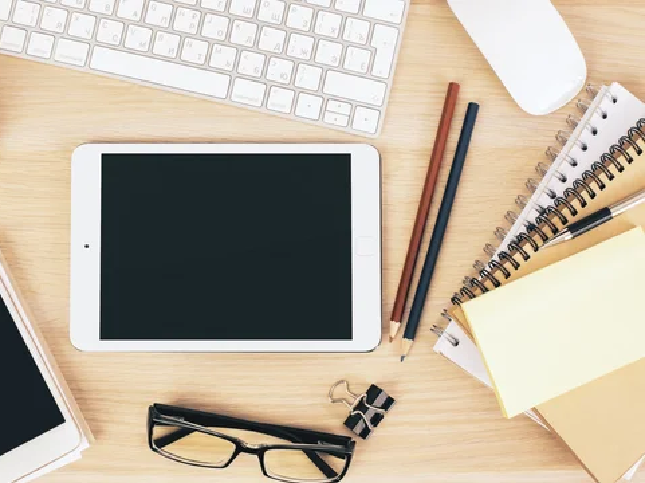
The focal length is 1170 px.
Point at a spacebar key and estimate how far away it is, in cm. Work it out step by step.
Pixel: (160, 73)
Opposite edges: (93, 57), (228, 87)
Size in the image = √((228 - 93)² + (87 - 57)²) = 138 px
Physical size ≈ 9.1 cm
Depth = focal length × physical size / size in the image = 1170 × 9.1 / 138 = 77.2 cm
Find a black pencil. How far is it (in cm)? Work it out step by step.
Pixel: (441, 226)
Opposite edges: (404, 360), (474, 102)
Size in the image = √((474 - 404)² + (360 - 102)²) = 267 px
Physical size ≈ 17.3 cm
Depth = focal length × physical size / size in the image = 1170 × 17.3 / 267 = 75.8 cm
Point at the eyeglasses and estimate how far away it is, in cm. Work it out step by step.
Pixel: (223, 447)
Opposite edges: (148, 428), (349, 463)
Size in the image = √((349 - 148)² + (463 - 428)²) = 204 px
Physical size ≈ 13.3 cm
Depth = focal length × physical size / size in the image = 1170 × 13.3 / 204 = 76.3 cm
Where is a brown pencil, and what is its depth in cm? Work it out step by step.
Pixel: (423, 208)
Opposite edges: (390, 340), (452, 82)
Size in the image = √((452 - 390)² + (340 - 82)²) = 265 px
Physical size ≈ 17.2 cm
Depth = focal length × physical size / size in the image = 1170 × 17.2 / 265 = 75.9 cm
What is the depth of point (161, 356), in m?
0.770
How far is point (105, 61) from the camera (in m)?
0.772
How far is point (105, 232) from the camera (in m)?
0.768
